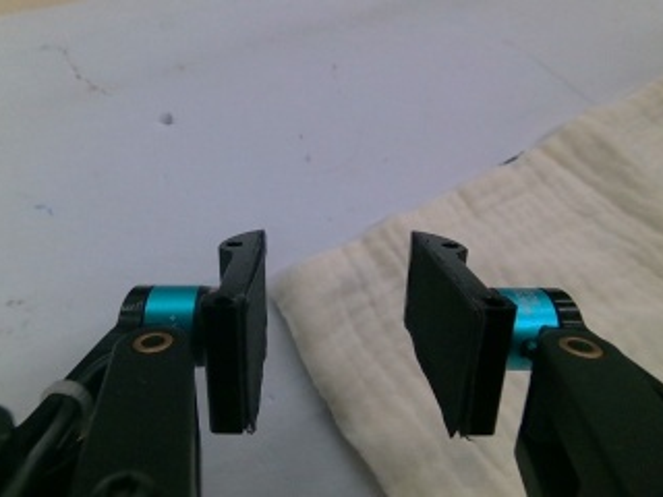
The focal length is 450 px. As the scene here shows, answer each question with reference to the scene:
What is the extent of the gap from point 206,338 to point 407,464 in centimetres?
7.9

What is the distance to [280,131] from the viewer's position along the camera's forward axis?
7.40 inches

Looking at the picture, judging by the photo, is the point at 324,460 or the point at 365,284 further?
the point at 365,284

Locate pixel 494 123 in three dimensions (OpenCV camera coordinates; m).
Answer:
(0.076, -0.059, 0.219)

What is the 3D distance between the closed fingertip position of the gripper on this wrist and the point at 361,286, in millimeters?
43

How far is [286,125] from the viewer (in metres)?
0.191

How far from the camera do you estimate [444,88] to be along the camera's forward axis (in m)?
0.228

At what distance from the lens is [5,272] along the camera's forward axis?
0.131m

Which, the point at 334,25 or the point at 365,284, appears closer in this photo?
the point at 365,284

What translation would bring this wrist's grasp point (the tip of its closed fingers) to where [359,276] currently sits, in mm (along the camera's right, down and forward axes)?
(9, 3, 43)

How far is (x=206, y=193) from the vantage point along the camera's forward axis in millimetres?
162

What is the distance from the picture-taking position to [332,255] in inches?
6.24

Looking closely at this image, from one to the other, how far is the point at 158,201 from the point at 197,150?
29 mm

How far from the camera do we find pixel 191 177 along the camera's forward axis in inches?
6.51

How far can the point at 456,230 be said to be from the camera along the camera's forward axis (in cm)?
17.6

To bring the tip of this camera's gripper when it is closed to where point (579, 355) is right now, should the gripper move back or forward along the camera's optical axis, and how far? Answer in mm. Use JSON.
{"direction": "back", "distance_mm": 43}

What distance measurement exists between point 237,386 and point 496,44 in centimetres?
25.7

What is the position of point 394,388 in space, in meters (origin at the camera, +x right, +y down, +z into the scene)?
(0.019, 0.042, 0.137)

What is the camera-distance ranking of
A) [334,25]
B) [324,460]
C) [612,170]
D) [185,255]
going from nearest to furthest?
[324,460]
[185,255]
[612,170]
[334,25]

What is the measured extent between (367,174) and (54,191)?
0.117 m

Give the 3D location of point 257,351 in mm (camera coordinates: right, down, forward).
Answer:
(-14, 20, 86)

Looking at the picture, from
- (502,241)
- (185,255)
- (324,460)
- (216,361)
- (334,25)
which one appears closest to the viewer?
(216,361)

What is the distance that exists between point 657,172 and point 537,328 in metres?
0.188

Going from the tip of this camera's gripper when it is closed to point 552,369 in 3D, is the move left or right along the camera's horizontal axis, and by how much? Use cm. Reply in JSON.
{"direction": "right", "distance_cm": 3.1}

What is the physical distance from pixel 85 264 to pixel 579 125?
0.227 meters

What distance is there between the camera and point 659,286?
18.6cm
